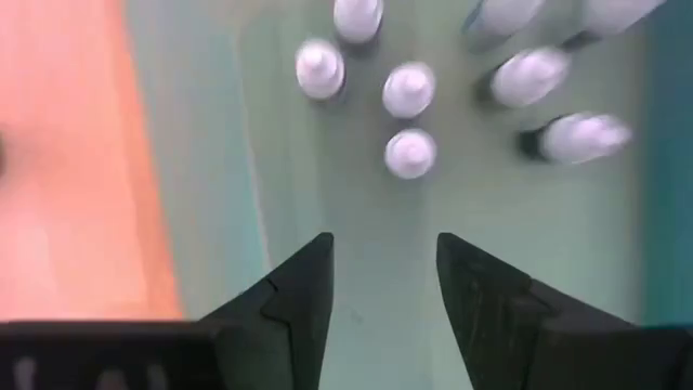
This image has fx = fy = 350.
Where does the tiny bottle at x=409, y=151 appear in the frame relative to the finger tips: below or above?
above
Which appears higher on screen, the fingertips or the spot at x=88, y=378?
the fingertips
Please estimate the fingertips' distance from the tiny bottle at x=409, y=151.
3.9 cm
